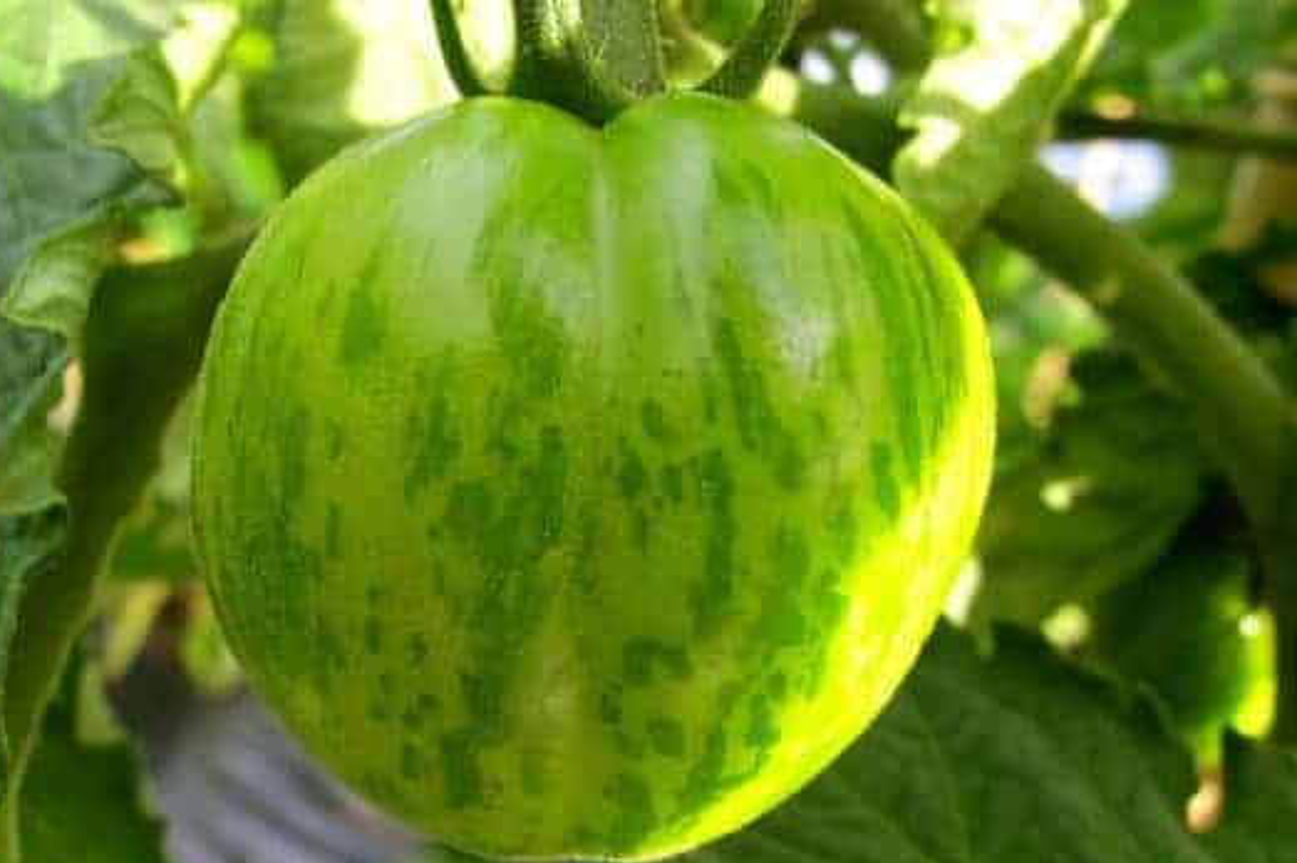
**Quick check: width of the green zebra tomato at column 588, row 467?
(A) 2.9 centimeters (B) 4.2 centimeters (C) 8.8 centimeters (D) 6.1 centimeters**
D

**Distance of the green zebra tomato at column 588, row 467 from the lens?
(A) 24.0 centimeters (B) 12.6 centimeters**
A

